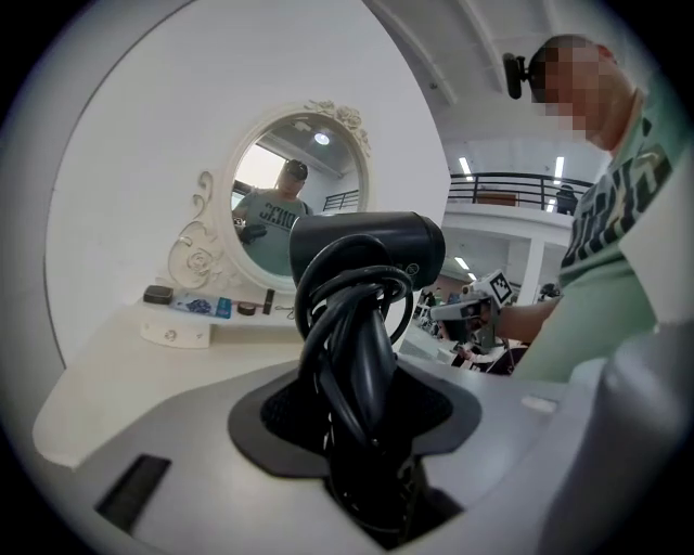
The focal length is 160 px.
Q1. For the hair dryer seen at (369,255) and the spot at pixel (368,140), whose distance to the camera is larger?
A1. spot at pixel (368,140)

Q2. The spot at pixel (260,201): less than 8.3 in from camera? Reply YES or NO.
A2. NO

